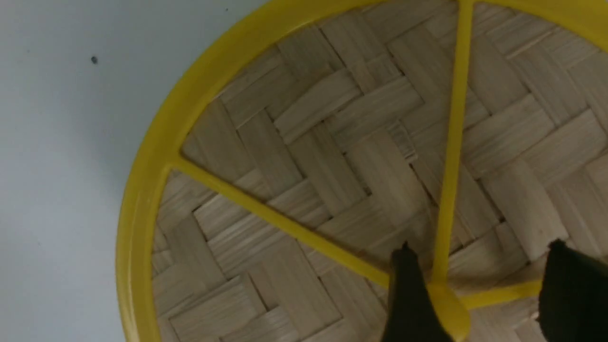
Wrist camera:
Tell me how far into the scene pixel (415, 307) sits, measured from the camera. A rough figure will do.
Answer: That's 9 centimeters.
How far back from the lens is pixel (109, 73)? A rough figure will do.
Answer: I'd estimate 22 centimeters.
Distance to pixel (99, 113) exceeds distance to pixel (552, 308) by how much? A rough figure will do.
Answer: 12 centimeters behind.
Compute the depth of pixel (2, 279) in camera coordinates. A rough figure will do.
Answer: It's 24 centimeters away.
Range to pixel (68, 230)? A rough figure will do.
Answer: 23 centimeters, roughly.
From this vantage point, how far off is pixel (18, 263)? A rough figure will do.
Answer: That's 24 centimeters.
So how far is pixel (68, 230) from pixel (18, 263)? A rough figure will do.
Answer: The distance is about 4 centimeters.
